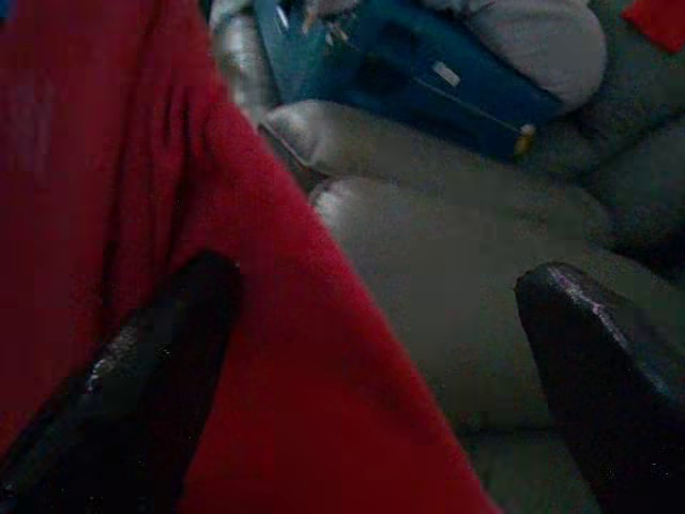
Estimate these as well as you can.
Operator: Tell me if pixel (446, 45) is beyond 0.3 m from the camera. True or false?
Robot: True.
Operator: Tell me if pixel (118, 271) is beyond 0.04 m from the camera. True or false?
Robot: True.
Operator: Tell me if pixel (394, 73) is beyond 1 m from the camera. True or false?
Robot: False.
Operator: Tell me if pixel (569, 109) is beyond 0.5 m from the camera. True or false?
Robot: True.
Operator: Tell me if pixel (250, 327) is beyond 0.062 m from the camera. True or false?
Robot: True.
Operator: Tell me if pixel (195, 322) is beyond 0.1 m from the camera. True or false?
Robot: False.
